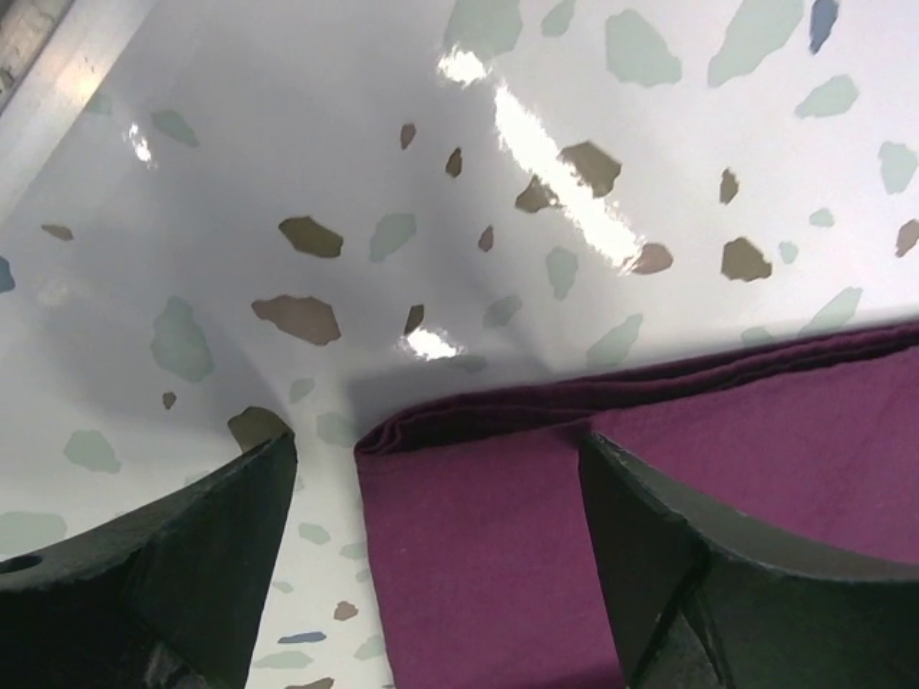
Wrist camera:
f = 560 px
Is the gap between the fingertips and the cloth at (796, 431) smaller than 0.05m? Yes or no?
No.
